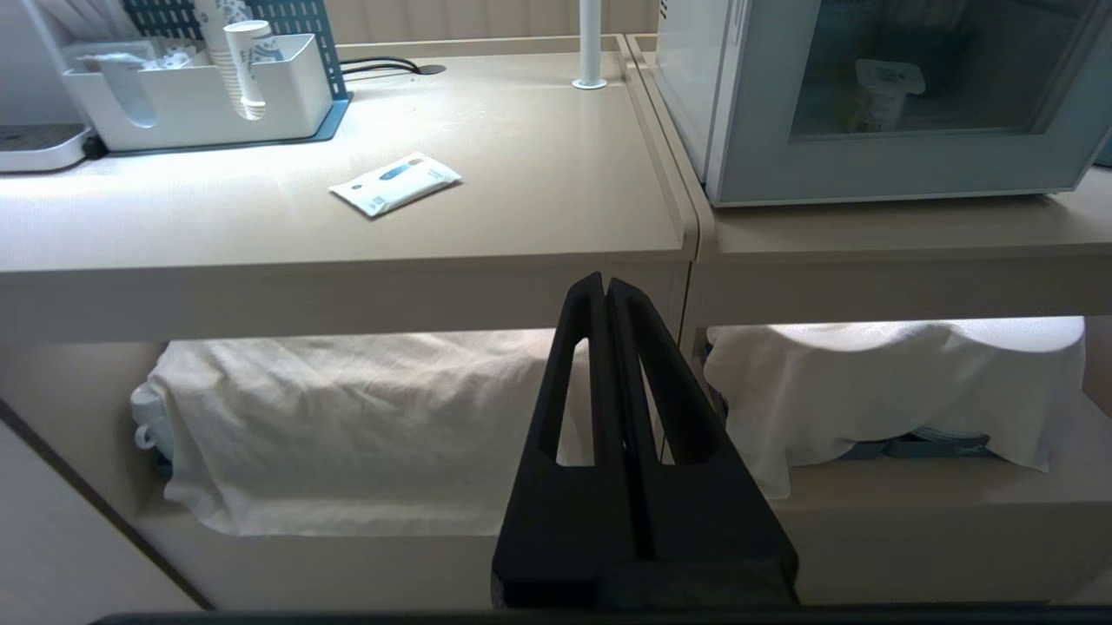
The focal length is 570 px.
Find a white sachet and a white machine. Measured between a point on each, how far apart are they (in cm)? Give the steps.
White sachet: at (414, 176), depth ≈ 67.0 cm
White machine: at (847, 101), depth ≈ 55.4 cm
Offset across the image ≈ 45.7 cm
Depth offset = 67.0 − 55.4 = 11.6 cm
Straight-line distance = √(offset across the image² + depth offset²) = √(45.7² + 11.6²) = 47.1 cm
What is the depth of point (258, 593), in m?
1.048
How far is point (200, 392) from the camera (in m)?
0.867
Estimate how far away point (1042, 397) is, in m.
0.796
